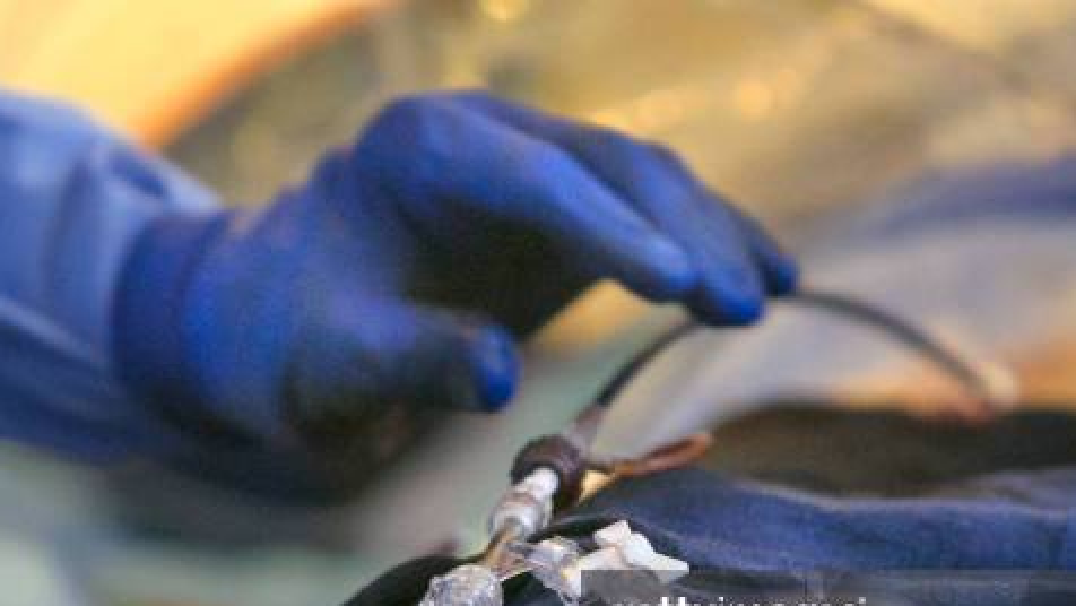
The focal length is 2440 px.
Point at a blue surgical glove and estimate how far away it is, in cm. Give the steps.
Pixel: (421, 270)
Opposite edges: (116, 344), (726, 202)
Apparent span = sqrt((726 - 116)^2 + (344 - 202)^2) = 626 px
True span ≈ 15.5 cm
Distance = focal length * true span / apparent span = 2440 * 15.5 / 626 = 60.4 cm
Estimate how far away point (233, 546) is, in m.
0.653
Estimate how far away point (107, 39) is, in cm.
71.5
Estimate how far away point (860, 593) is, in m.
0.521
